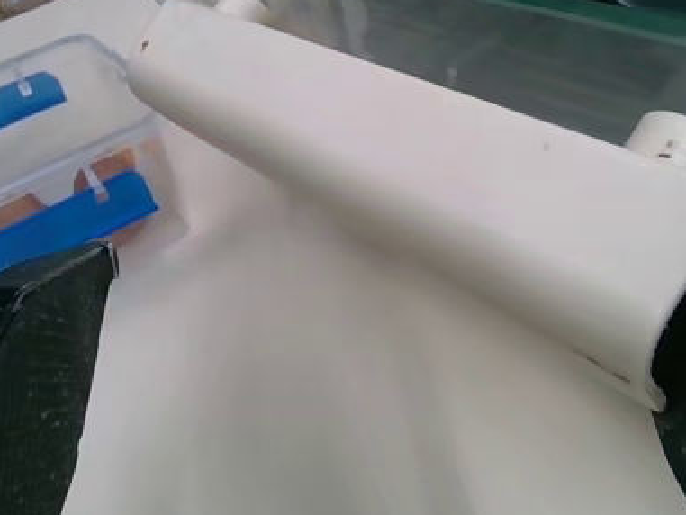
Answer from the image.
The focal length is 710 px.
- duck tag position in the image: No duck tag in this image
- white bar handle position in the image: x=434, y=198
